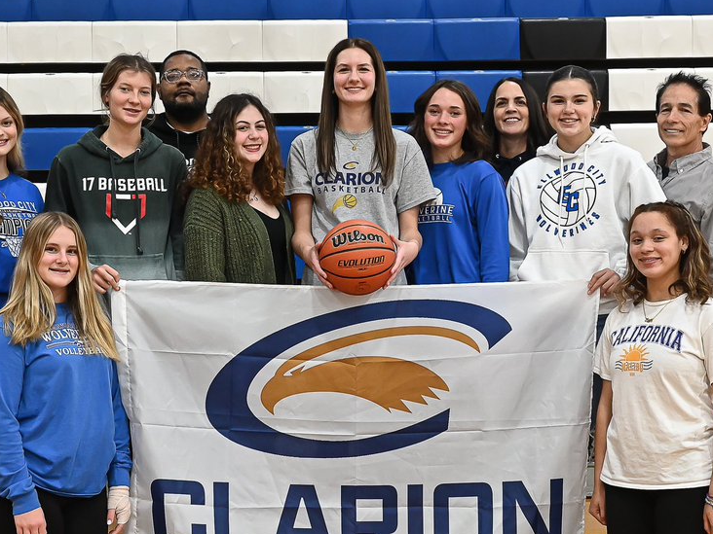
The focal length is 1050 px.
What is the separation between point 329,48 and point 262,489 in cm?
314

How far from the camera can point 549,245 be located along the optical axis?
3.28 m

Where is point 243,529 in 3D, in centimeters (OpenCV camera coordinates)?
(-33, 76, 301)

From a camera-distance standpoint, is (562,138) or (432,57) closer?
(562,138)

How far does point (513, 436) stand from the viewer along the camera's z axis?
3.12m

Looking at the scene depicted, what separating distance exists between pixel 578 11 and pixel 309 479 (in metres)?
3.64

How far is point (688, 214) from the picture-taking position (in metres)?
2.92

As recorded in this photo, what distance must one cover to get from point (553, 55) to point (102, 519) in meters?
3.81

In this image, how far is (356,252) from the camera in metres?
2.94

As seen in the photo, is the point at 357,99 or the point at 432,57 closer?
the point at 357,99

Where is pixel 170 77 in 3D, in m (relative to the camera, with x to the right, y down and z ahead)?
(-0.65, -0.67, 3.70)

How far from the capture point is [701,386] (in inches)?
113

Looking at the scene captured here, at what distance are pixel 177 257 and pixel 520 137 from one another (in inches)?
49.1

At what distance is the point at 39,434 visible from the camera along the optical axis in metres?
2.77

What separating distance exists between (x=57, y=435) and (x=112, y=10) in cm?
350

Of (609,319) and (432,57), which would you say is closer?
(609,319)

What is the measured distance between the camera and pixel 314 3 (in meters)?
5.75

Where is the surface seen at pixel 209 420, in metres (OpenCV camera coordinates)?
(-0.43, 0.45, 3.05)

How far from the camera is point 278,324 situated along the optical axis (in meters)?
3.09

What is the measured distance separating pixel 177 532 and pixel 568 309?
1328mm

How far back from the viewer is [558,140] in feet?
11.0
